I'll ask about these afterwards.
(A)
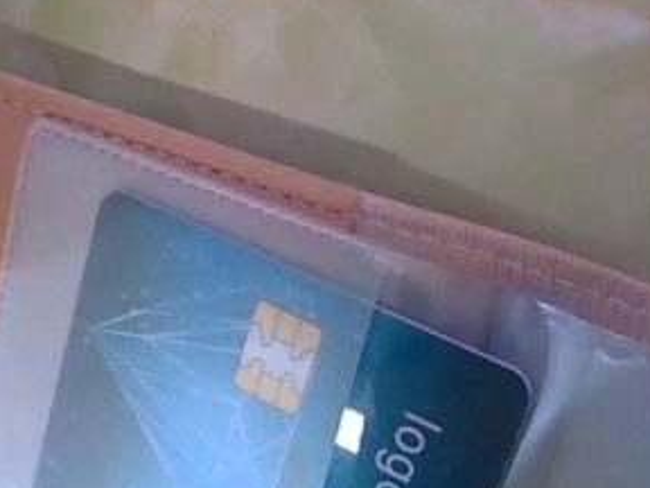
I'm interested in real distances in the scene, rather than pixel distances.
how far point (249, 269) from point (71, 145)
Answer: about 2.9 cm
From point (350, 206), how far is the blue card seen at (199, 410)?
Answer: about 3.1 cm
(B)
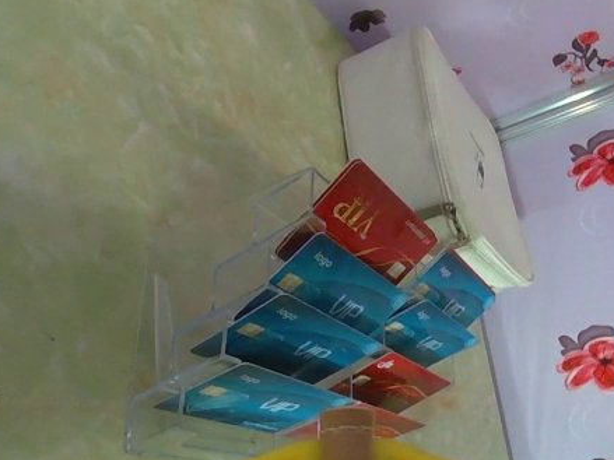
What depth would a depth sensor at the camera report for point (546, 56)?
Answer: about 71.4 cm
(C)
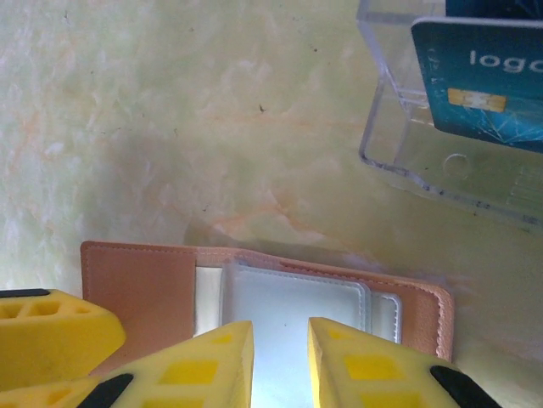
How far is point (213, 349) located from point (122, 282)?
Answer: about 9.8 cm
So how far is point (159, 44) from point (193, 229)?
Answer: about 9.7 cm
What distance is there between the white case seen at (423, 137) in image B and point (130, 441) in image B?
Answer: about 34.0 cm
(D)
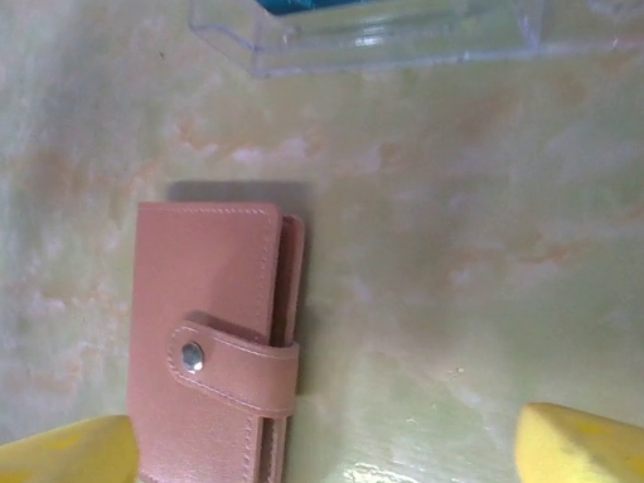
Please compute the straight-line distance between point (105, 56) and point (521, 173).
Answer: about 20.9 cm
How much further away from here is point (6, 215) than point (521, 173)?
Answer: about 17.2 cm
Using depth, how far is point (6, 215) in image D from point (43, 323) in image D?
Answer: about 8.0 cm
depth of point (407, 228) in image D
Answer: about 14.4 cm
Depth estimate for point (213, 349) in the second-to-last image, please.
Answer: about 7.3 cm
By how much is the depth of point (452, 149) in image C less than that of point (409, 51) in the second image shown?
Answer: 41.5 cm
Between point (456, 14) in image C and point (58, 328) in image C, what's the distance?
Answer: about 16.0 cm
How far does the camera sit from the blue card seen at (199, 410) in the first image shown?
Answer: about 10.7 cm
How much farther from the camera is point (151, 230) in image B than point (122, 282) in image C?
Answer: 12.8 cm
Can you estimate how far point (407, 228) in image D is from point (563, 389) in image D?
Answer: about 5.8 cm
